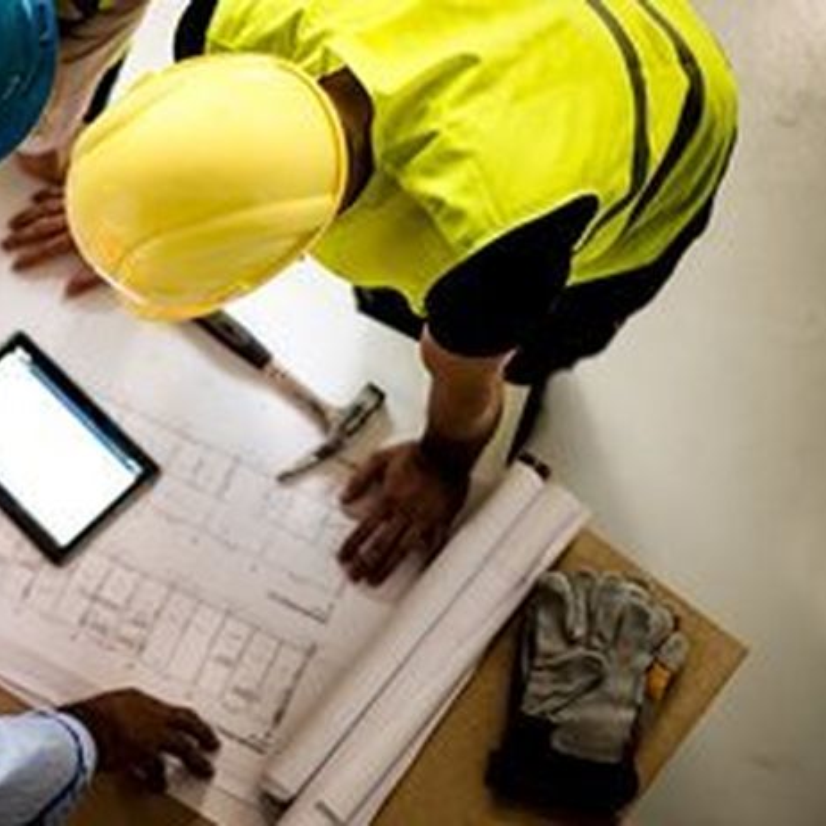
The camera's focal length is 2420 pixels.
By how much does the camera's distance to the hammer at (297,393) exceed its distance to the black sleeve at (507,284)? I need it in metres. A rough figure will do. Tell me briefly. Roughly 0.4 metres farther from the camera.
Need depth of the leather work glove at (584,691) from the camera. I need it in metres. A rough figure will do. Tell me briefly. It's roughly 2.5 metres from the lens.
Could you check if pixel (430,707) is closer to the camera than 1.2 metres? No.
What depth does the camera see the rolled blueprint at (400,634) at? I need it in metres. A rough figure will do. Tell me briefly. 2.6 metres, roughly.
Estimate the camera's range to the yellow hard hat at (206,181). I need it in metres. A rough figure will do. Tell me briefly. The yellow hard hat at (206,181) sits about 2.3 metres away.
